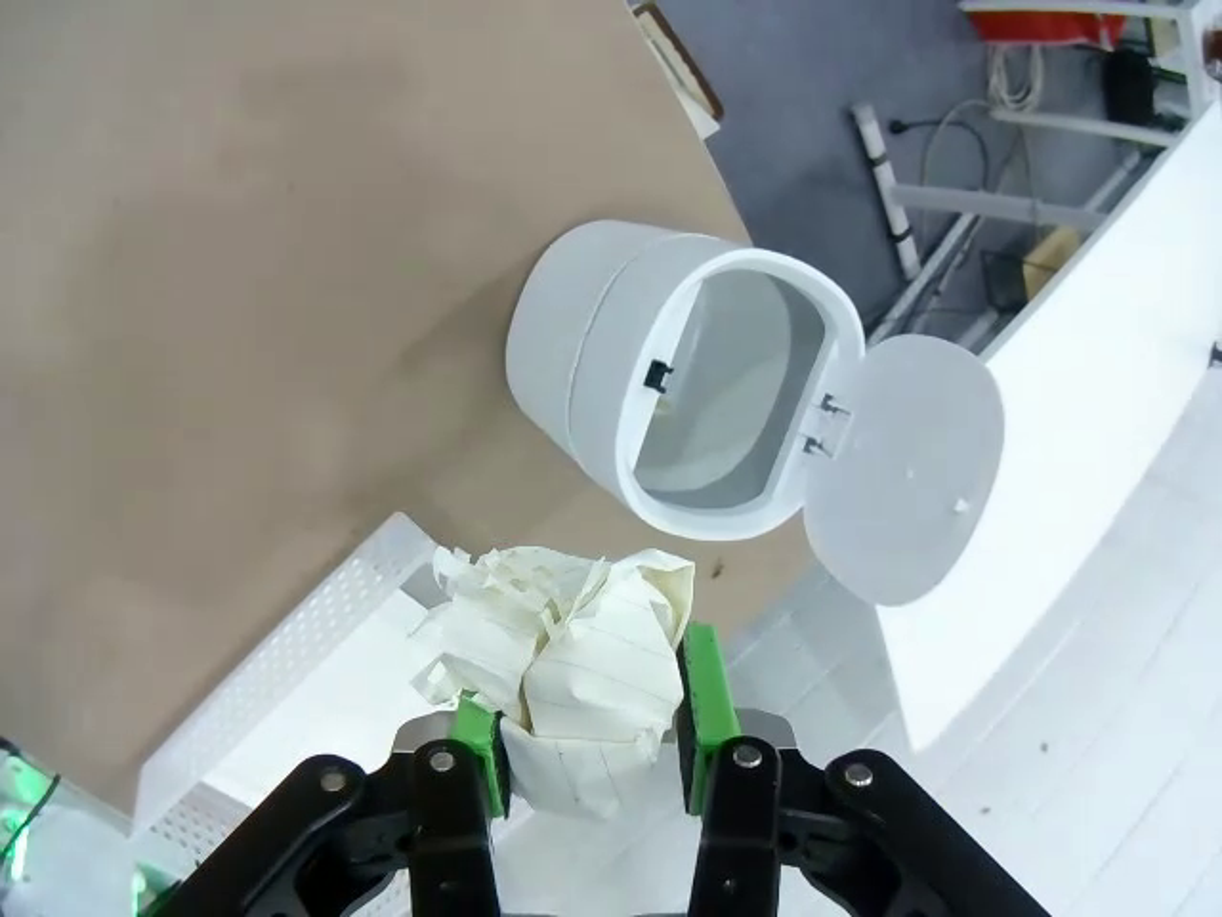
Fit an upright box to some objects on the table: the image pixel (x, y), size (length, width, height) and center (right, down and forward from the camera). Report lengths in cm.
1. white trash can: [718, 388]; [12.9, 12.7, 22.9]; [4.7, -3.1, 31.1] cm

